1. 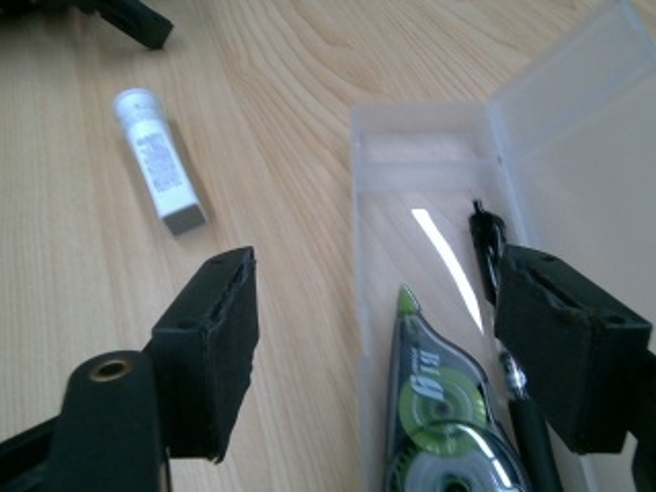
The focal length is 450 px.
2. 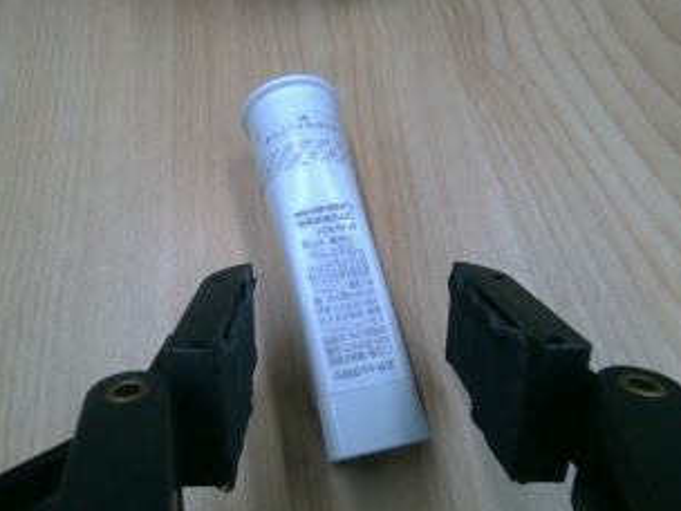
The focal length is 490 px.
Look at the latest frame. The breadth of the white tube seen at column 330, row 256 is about 1.9 centimeters.
